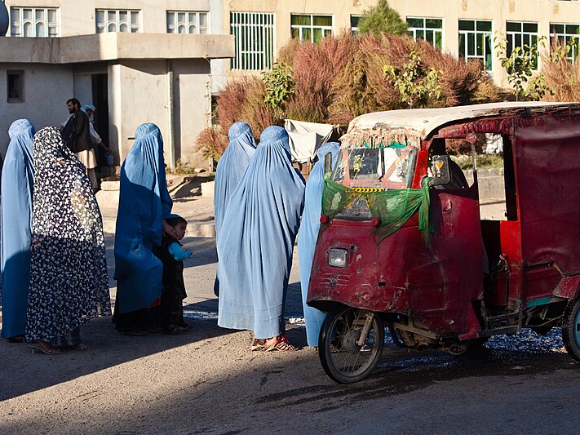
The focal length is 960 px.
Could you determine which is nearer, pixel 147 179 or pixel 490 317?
pixel 490 317

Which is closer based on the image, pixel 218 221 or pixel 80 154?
pixel 218 221

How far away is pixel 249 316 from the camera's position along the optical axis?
7798mm

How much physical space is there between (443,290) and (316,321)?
1291 millimetres

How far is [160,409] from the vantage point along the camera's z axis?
6.09m

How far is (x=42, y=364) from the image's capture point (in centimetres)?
727

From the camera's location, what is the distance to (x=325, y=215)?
6679 mm

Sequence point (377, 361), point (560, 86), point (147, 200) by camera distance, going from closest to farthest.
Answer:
point (377, 361), point (147, 200), point (560, 86)

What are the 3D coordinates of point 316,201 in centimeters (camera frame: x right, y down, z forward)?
(20, -12, 735)

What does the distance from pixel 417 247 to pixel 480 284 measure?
0.66m

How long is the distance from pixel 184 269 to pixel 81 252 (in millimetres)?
4429

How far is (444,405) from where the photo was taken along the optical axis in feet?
19.4

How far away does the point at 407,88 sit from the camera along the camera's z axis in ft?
75.9

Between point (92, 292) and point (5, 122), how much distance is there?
15.1 m

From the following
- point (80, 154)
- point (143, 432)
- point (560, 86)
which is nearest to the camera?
point (143, 432)

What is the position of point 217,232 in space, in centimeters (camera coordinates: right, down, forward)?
(-64, 13, 854)

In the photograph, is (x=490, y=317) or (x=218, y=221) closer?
(x=490, y=317)

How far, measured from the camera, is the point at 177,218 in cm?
841

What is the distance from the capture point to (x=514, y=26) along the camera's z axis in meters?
39.6

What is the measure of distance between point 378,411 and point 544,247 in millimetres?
1937

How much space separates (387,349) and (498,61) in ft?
109

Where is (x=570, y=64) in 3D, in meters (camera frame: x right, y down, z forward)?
(7.71, -4.21, 26.43)

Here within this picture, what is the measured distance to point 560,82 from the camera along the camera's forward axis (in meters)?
25.6
